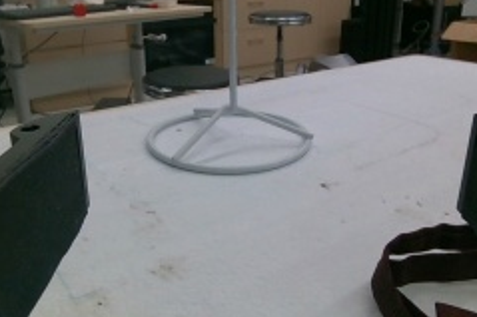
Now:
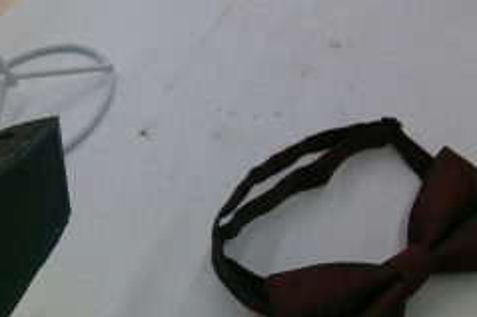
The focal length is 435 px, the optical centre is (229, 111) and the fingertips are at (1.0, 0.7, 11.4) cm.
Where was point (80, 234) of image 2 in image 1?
[238, 225]
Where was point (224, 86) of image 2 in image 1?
[417, 183]
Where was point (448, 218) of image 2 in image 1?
out of view
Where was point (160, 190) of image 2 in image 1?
[327, 226]
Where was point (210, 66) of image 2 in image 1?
[406, 166]
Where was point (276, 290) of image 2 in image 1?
out of view
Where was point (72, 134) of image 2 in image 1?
[255, 164]
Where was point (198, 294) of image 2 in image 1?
[340, 314]
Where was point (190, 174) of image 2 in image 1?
[362, 226]
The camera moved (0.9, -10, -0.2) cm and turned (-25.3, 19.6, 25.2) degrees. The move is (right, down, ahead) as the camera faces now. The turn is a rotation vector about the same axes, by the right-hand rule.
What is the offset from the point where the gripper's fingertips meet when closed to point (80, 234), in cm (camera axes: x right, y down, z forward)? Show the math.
Same point in image 1: (238, 225)
Lens distortion: small
Corrected for the turn = (238, 225) rotated by (25.3, -19.6, -25.2) degrees = (95, 53)
Parallax in y = 53 - 234 = -181 px
Pixels from centre = 53 - 111 = -58 px
Depth = (focal length · move down - pixels from centre · move ahead) / parallax = (435 · (-10) - (-58) · (-0.2)) / (-181) = (-4350 - 11.6) / (-181) = -4361.6 / (-181) = 24.1 cm
Right of the camera = (x - centre x) · depth / focal length = (80 - 229) · 24.1 / 435 = -8.3 cm
Down from the camera = (y - centre y) · depth / focal length = (234 - 111) · 24.1 / 435 = 6.8 cm
Offset = (right, down, depth) - fingertips = (-8.3, 6.8, 24.1) - (1.0, 0.7, 11.4) = (-9.3, 6.1, 12.7) cm
If I closed now, would that point be between the fingertips? no
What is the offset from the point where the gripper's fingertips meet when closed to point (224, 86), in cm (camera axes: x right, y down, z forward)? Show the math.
Same point in image 1: (417, 183)
Lens distortion: small
Corrected for the turn = (417, 183) rotated by (25.3, -19.6, -25.2) degrees = (236, -61)
Parallax in y = -61 - 86 = -147 px
Pixels from centre = -61 - 111 = -172 px
Depth = (focal length · move down - pixels from centre · move ahead) / parallax = (435 · (-10) - (-172) · (-0.2)) / (-147) = (-4350 - 34.4) / (-147) = -4384.4 / (-147) = 29.8 cm
Right of the camera = (x - centre x) · depth / focal length = (224 - 229) · 29.8 / 435 = -0.3 cm
Down from the camera = (y - centre y) · depth / focal length = (86 - 111) · 29.8 / 435 = -1.7 cm
Offset = (right, down, depth) - fingertips = (-0.3, -1.7, 29.8) - (1.0, 0.7, 11.4) = (-1.3, -2.4, 18.4) cm
If I closed now, would that point be between the fingertips? no
